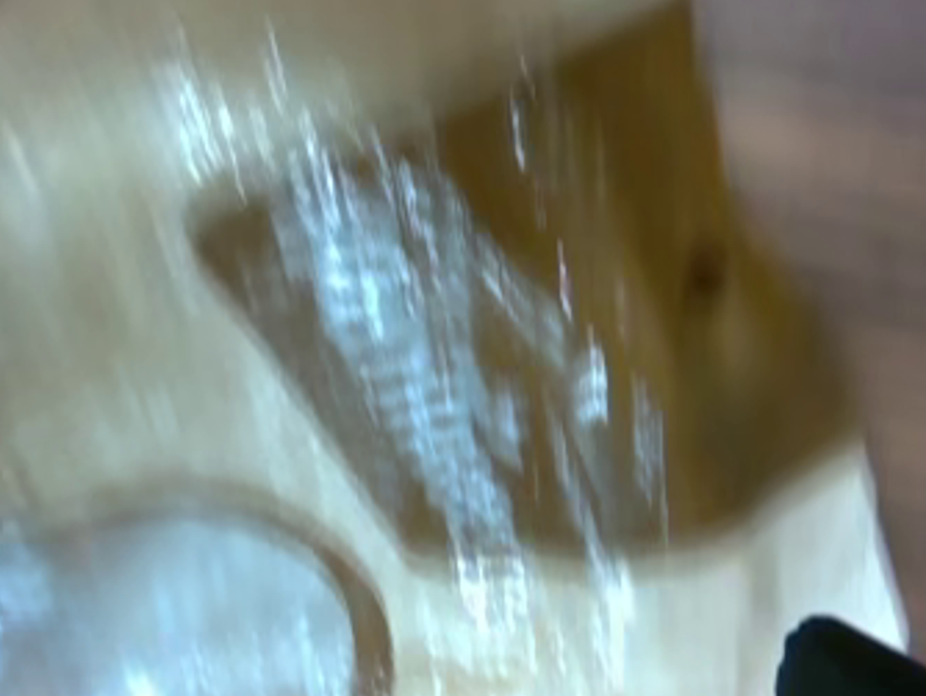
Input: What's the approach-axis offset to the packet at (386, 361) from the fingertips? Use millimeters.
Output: ~45 mm
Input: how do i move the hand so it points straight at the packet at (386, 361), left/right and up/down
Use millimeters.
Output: right: 5 mm, up: 12 mm
